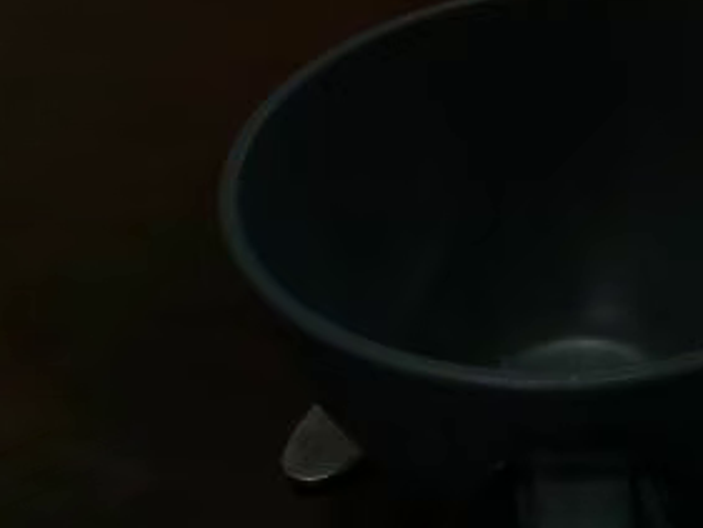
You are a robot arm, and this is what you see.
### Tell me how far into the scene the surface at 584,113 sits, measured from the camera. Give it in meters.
Somewhere near 0.168 m.

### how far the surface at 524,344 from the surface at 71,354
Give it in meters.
Somewhere around 0.101 m.

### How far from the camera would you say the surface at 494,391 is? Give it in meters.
Estimated at 0.095 m.

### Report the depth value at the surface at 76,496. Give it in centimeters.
Roughly 18.9 cm from the viewpoint.

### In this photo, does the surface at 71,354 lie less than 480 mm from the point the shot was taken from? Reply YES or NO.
YES.

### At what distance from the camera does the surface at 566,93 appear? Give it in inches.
The depth is 6.6 in.

